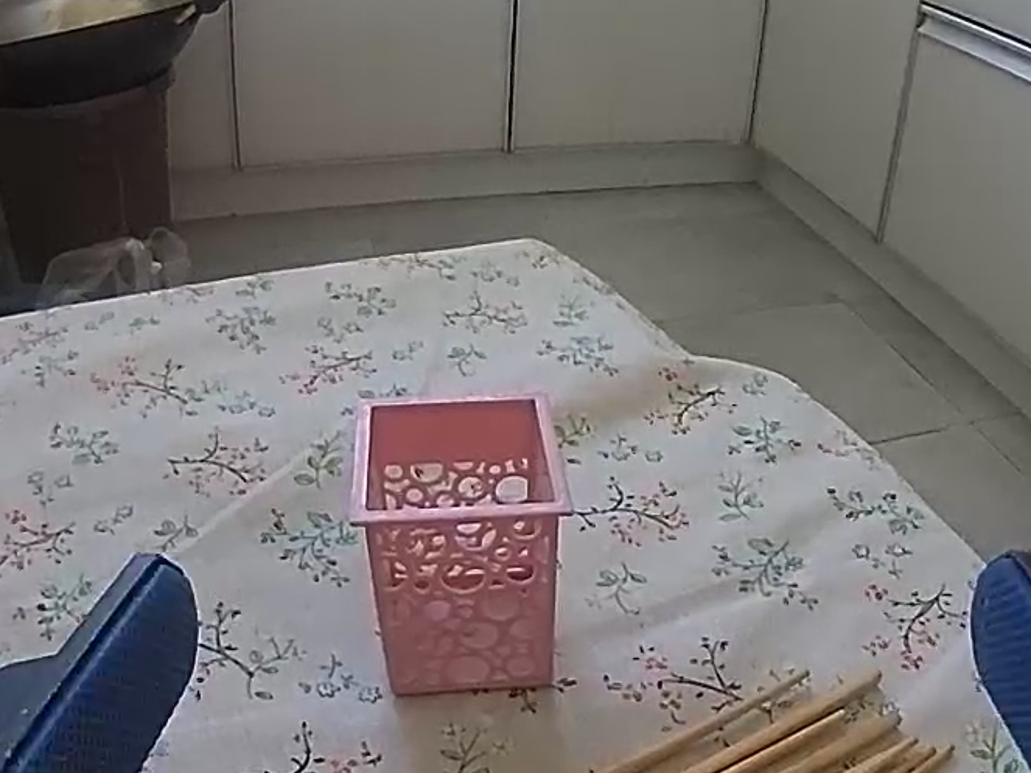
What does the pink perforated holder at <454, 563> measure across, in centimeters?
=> 7.0 centimeters.
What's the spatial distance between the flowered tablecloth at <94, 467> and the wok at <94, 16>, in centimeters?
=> 64.6 centimeters.
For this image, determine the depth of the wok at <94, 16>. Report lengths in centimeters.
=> 90.4 centimeters.
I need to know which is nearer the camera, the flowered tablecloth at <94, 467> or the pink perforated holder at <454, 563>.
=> The pink perforated holder.
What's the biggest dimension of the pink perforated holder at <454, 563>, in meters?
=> 0.123 meters.
